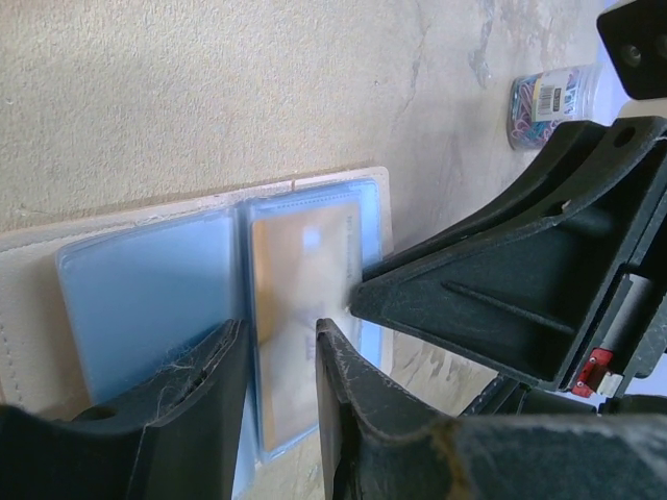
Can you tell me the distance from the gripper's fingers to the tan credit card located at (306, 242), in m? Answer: 0.035
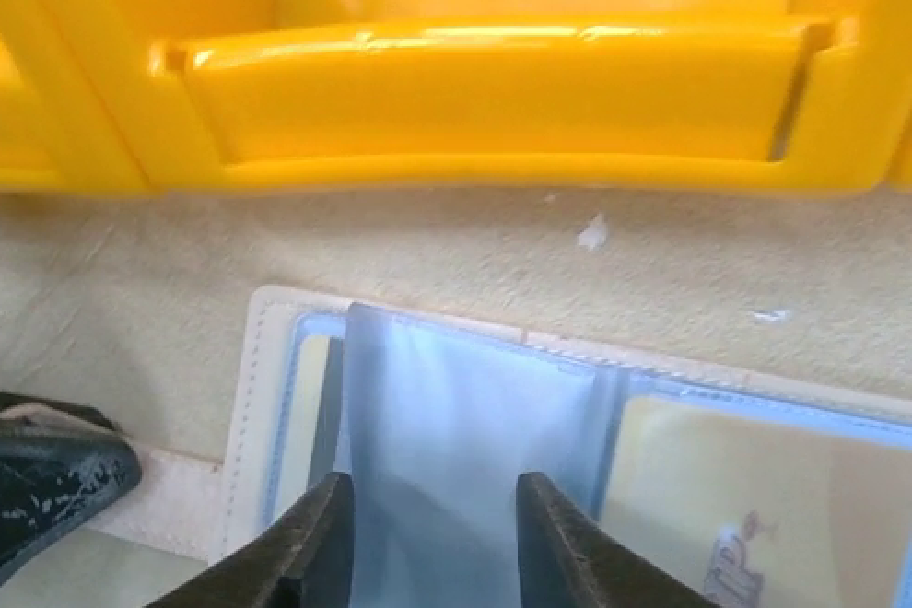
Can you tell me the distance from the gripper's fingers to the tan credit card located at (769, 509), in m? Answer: 0.065
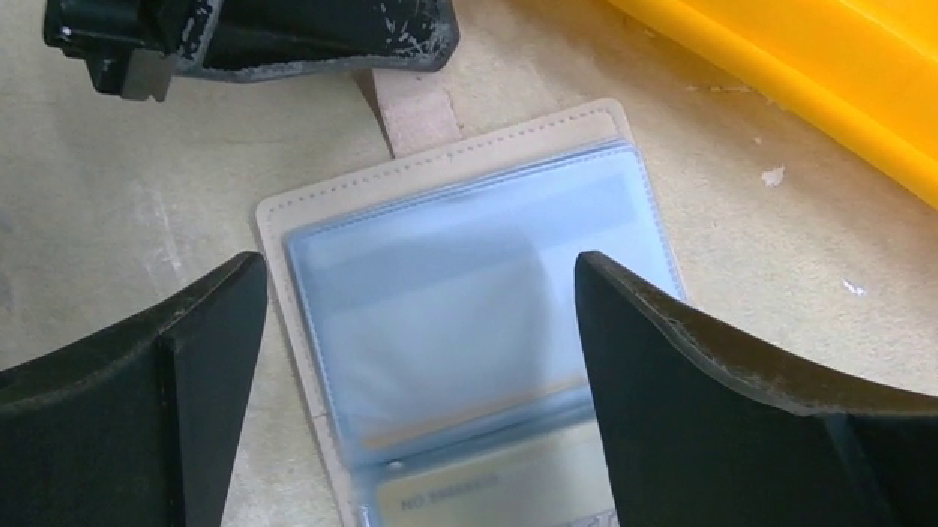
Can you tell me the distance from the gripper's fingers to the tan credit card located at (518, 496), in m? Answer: 0.070
